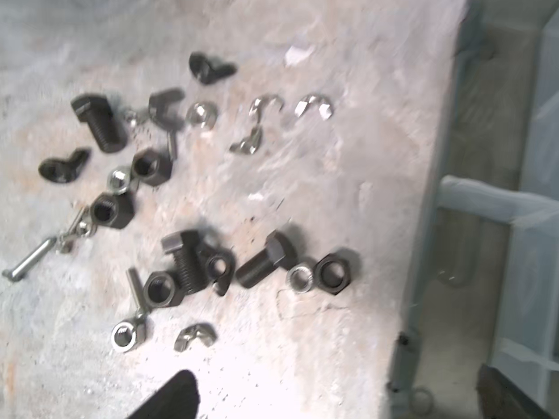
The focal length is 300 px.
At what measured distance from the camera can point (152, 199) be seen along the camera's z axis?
251mm

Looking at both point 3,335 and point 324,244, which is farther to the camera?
point 3,335

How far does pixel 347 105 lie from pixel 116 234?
200mm

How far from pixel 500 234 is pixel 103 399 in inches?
11.58

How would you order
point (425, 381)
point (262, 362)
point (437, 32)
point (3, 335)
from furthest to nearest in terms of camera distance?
point (3, 335)
point (437, 32)
point (262, 362)
point (425, 381)

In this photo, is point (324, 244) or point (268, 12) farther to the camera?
point (268, 12)

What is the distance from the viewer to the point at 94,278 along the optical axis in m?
0.248

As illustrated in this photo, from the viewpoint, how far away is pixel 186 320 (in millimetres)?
226

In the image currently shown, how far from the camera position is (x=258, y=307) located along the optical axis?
0.216 m

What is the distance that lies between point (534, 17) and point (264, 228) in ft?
0.806

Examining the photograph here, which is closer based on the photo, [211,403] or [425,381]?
[425,381]

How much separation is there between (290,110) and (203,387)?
0.650 feet

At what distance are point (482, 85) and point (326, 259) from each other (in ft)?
0.560

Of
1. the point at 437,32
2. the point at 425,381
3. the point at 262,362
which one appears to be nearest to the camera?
the point at 425,381

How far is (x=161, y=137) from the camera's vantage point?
261mm

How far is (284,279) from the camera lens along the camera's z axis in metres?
0.216

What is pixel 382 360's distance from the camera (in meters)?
0.190

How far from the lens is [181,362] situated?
220 mm

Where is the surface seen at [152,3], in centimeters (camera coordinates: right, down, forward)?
(-10.9, -17.0, 29.2)

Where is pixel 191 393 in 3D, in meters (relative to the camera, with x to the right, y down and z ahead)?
(-0.027, 0.054, 0.099)

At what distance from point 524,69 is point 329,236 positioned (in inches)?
7.44

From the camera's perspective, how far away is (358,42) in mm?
242

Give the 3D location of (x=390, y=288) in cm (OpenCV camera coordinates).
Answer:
(7.7, 5.1, 19.8)
